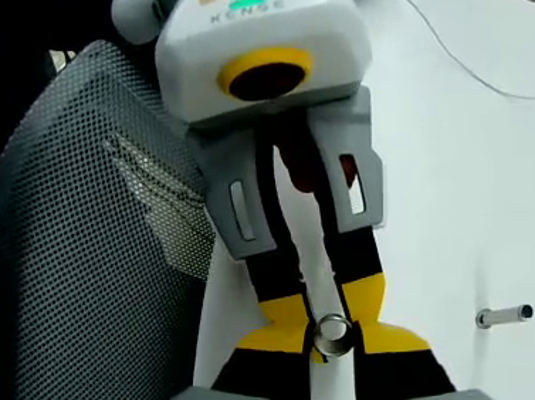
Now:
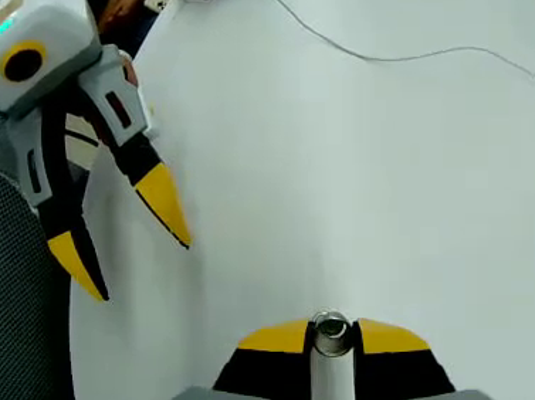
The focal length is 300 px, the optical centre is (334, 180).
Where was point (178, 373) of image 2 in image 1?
[350, 375]
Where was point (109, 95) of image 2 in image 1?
moved
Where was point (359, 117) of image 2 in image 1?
[506, 146]
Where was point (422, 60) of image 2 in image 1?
out of view
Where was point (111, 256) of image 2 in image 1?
hidden
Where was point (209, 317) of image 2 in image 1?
[392, 317]
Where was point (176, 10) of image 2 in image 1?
hidden
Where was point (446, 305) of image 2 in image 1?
out of view
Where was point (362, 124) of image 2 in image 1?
[509, 153]
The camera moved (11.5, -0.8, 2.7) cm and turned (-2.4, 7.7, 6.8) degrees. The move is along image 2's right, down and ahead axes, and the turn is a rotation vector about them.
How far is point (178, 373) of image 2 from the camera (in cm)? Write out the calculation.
Same point in image 1: (350, 375)
Lens distortion: too large to triangulate
Estimated depth ~ 16.0 cm
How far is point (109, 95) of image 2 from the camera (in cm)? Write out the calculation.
Same point in image 1: it moved, so can't triangulate
Estimated depth ~ 13.1 cm
